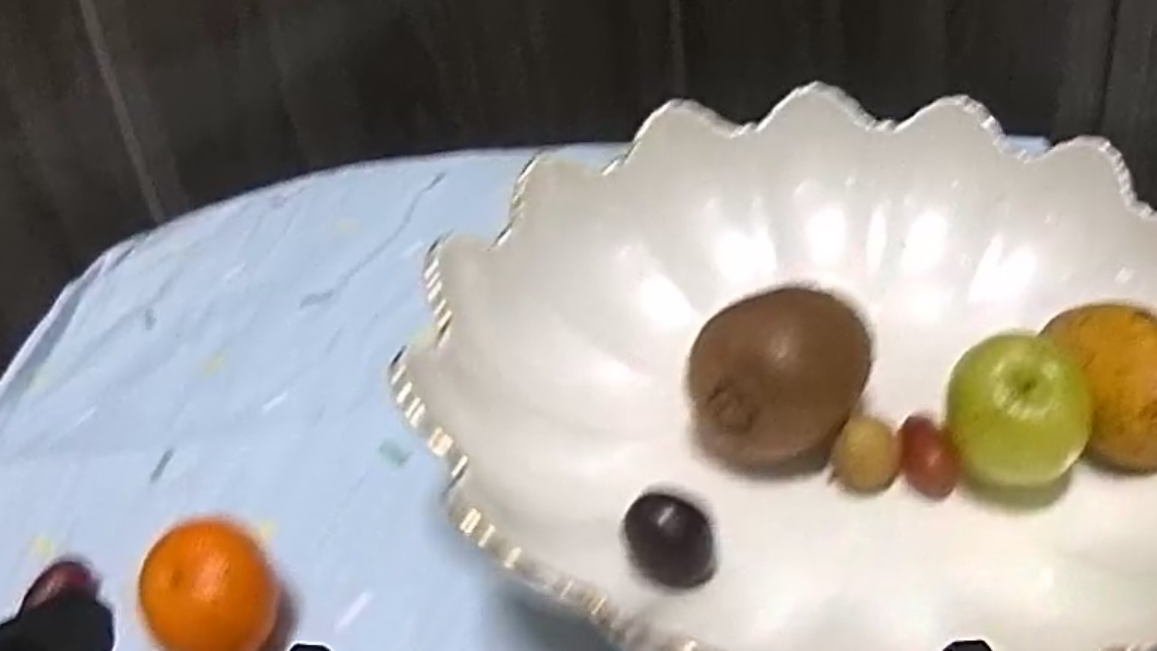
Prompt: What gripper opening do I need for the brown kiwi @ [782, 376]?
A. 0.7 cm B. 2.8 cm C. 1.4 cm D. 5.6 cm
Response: D

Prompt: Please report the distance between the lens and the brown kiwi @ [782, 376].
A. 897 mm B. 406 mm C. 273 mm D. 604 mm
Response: C

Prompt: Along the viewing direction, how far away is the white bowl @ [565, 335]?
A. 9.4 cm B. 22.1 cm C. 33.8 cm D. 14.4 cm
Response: C

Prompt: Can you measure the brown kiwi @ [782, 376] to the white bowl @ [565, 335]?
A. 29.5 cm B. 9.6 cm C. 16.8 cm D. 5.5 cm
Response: B

